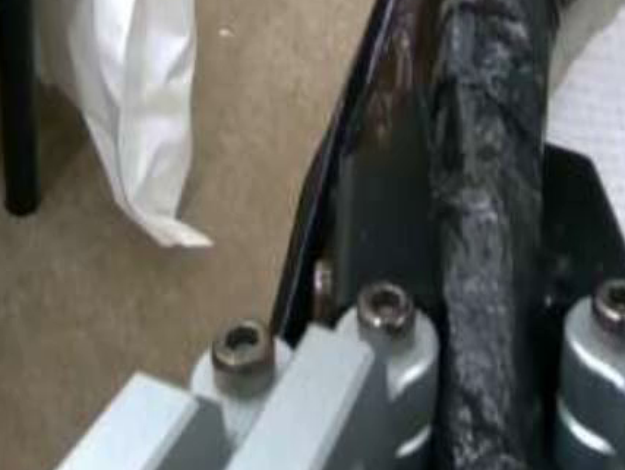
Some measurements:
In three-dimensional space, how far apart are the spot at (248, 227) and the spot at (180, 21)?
around 165mm
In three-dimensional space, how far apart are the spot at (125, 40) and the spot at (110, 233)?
around 156mm
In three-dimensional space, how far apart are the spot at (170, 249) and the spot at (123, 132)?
around 113mm
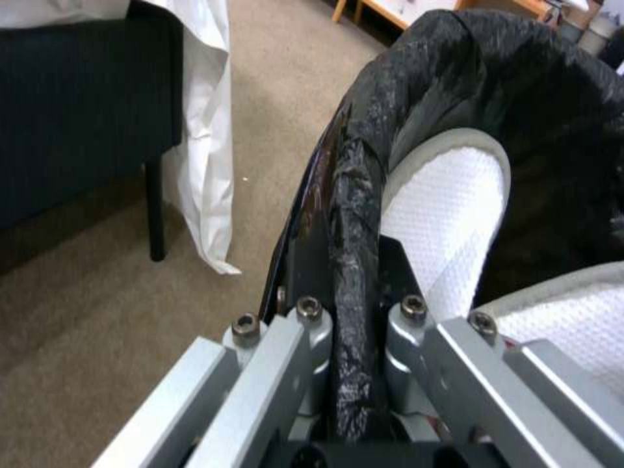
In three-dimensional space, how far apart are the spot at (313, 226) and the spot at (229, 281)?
around 519mm
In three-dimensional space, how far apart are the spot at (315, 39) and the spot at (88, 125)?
around 1242mm
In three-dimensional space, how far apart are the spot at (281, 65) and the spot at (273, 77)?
around 87mm
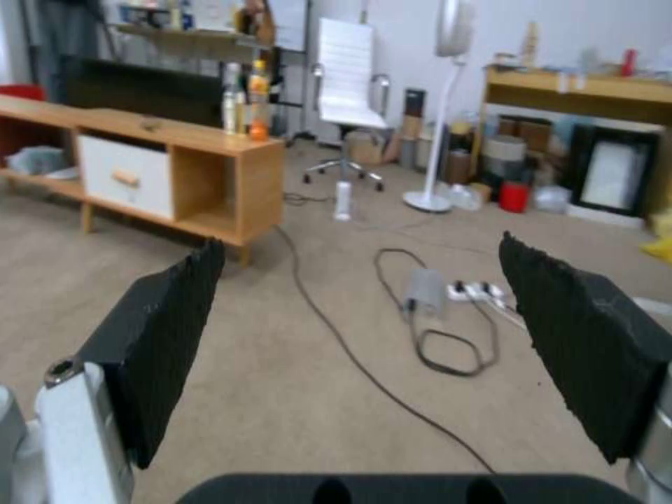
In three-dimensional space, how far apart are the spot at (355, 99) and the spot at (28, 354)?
around 2335mm
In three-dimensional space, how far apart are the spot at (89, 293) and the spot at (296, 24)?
around 3632mm
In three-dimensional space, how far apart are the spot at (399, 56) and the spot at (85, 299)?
around 3555mm
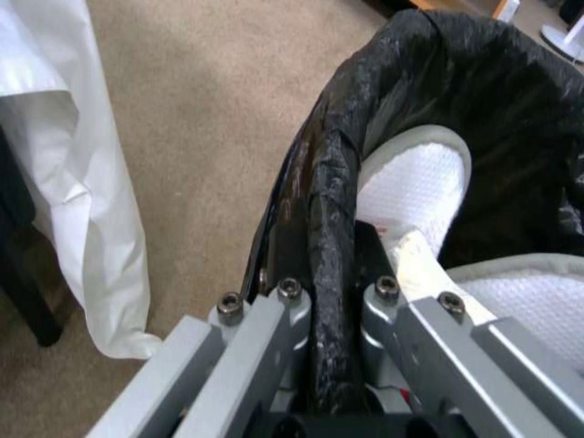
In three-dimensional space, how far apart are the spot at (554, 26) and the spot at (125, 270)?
around 3183mm
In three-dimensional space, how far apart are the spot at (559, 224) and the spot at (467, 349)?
around 178mm
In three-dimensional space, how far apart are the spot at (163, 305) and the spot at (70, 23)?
around 320mm
